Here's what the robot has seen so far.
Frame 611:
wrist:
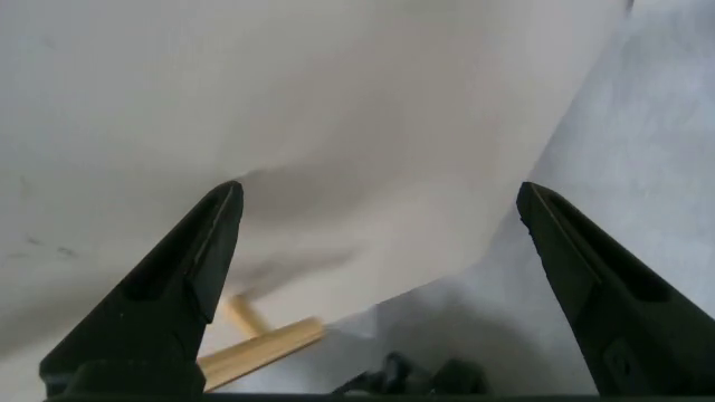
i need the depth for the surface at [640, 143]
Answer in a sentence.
I'd estimate 54.5 cm.
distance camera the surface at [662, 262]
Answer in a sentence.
I'd say 52.9 cm.
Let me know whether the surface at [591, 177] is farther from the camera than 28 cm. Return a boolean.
true
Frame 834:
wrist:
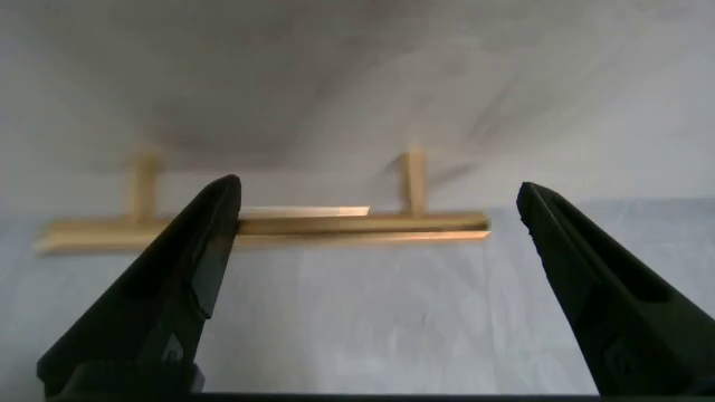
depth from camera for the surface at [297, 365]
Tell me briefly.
Maybe 48.6 cm.
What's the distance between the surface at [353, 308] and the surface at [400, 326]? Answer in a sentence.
It comes to 7.1 cm.
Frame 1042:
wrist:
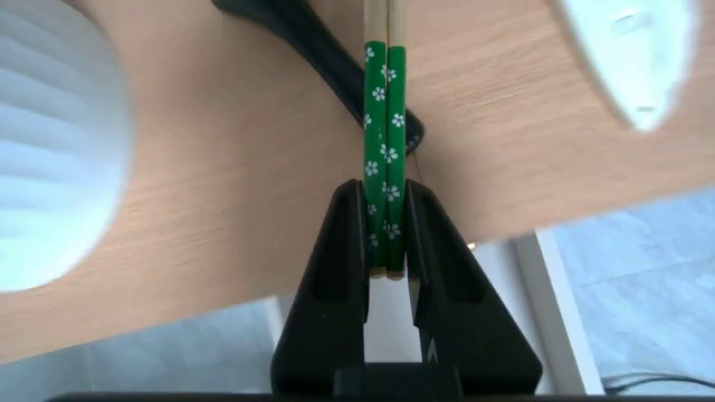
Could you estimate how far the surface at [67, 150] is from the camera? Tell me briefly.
Looks like 16.9 cm.
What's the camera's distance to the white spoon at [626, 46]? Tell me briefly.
Maybe 16.6 cm.
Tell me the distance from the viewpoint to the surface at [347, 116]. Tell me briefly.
Depth: 19.6 cm.
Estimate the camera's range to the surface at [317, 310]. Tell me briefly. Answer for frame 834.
Roughly 50.2 cm.
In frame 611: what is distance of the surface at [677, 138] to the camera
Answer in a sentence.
I'd estimate 52.0 cm.
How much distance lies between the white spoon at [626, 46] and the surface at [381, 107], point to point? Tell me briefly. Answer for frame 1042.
Estimated: 12.5 cm.
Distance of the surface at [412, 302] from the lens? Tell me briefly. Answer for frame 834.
Roughly 52.1 cm.
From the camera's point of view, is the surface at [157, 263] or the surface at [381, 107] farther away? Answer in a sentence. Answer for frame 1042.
It would be the surface at [157, 263].
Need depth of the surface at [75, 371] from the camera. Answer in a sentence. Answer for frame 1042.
That's 102.5 cm.
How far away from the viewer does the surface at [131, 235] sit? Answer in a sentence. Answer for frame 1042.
That's 21.2 cm.
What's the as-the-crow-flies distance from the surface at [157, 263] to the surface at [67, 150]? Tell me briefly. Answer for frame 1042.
Roughly 7.5 cm.
